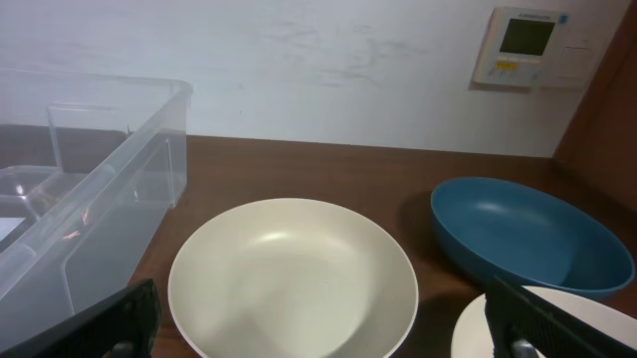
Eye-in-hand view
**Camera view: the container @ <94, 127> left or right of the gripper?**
Easy: left.

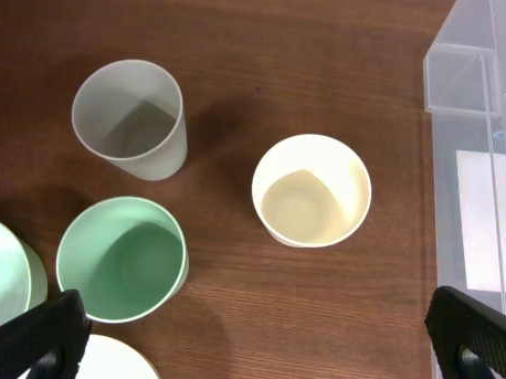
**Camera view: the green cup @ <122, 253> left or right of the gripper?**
Easy: left.

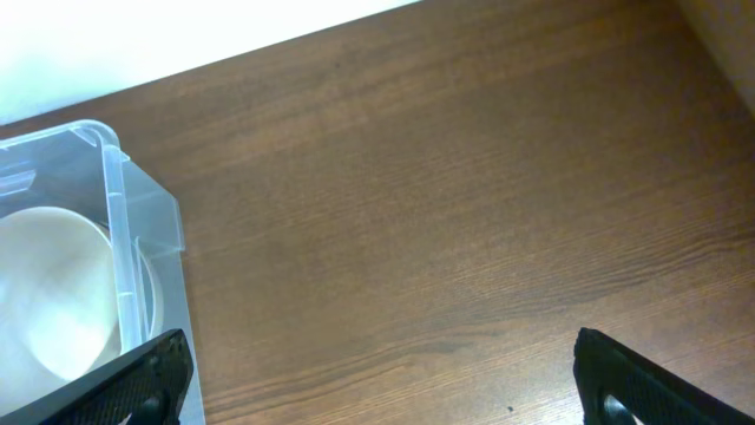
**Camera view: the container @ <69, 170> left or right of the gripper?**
Easy: left.

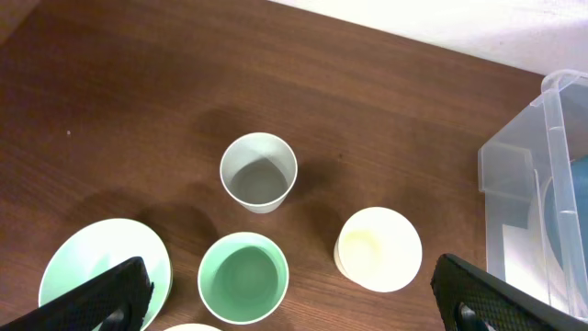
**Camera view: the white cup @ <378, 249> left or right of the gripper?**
Easy: right.

